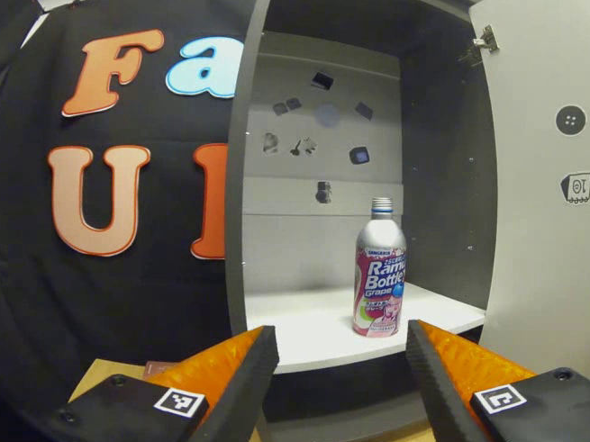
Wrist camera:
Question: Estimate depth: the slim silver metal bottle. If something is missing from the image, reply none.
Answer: 0.32 metres

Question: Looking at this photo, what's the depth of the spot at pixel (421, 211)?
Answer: 0.54 metres

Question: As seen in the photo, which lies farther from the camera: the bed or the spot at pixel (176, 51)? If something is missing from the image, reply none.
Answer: none

